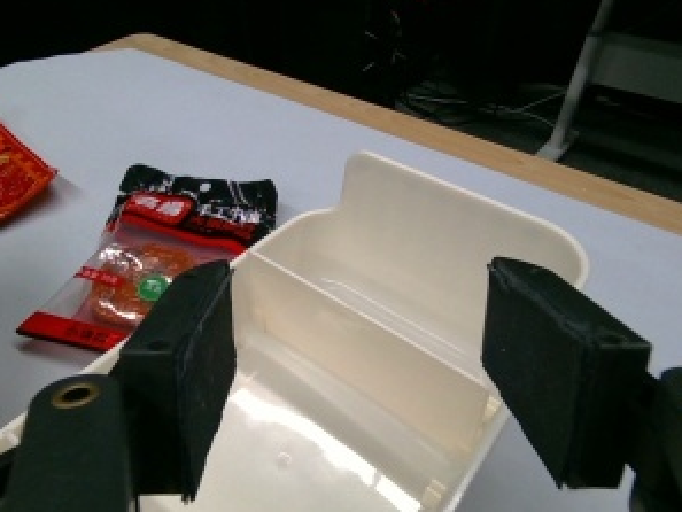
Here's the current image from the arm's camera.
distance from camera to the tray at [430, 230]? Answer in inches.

9.7

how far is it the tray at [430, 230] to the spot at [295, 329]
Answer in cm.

8.4

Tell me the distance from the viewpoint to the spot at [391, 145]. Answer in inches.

17.0

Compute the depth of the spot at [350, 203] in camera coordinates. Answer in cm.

26.8

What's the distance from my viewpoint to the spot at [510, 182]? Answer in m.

0.398

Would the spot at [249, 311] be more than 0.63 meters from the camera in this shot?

No

